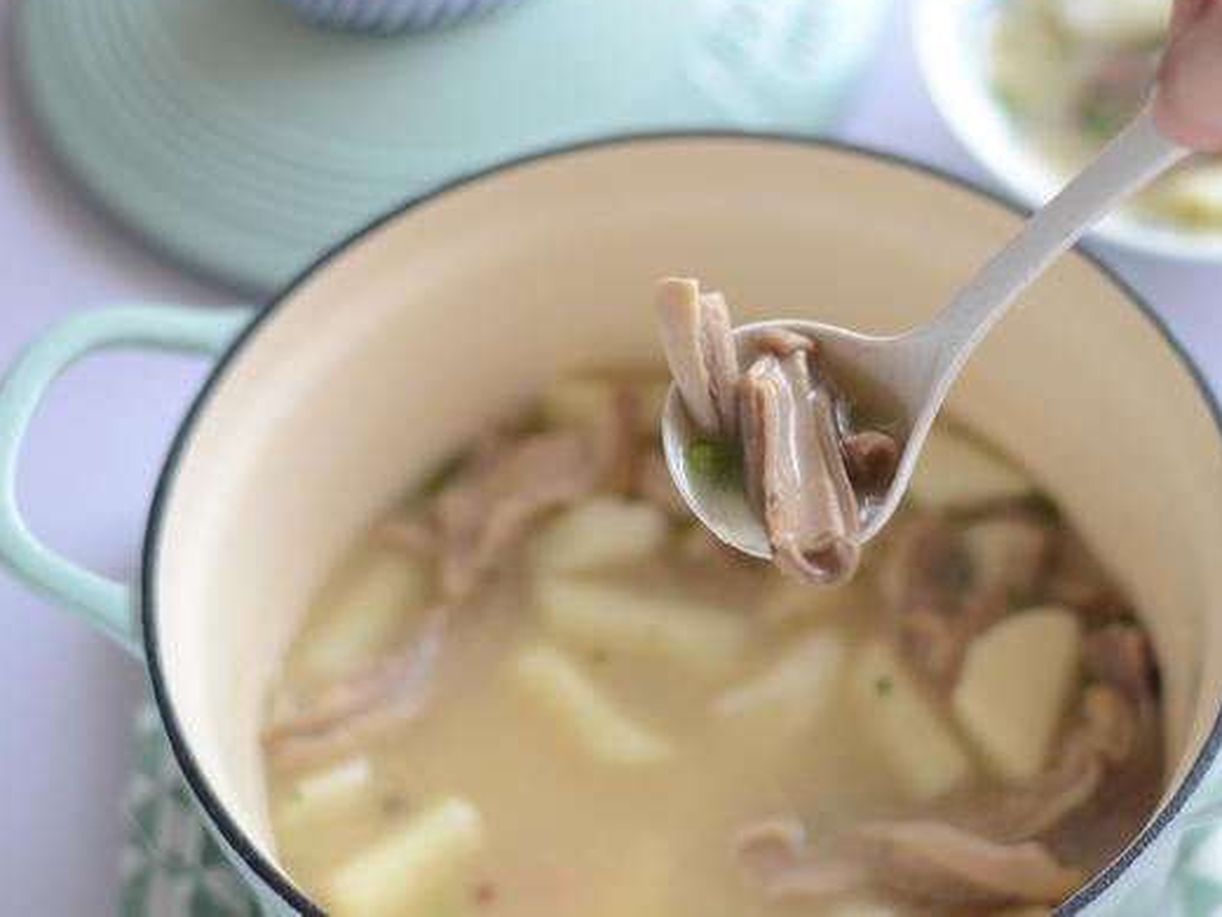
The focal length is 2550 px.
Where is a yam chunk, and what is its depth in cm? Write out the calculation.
Pixel: (641, 622)
Endpoints: (535, 601), (744, 646)
Size in pixels = sqrt((744 - 535)^2 + (646 - 601)^2) = 214 px
Real size ≈ 5.4 cm
Distance = focal length * real size / size in pixels = 2550 * 5.4 / 214 = 64.3 cm
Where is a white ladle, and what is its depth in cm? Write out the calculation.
Pixel: (939, 336)
Endpoints: (704, 519), (1169, 144)
Size in pixels = sqrt((1169 - 704)^2 + (519 - 144)^2) = 597 px
Real size ≈ 12.7 cm
Distance = focal length * real size / size in pixels = 2550 * 12.7 / 597 = 54.2 cm
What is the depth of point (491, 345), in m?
0.67
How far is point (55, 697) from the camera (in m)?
0.65
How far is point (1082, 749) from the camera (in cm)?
60.7
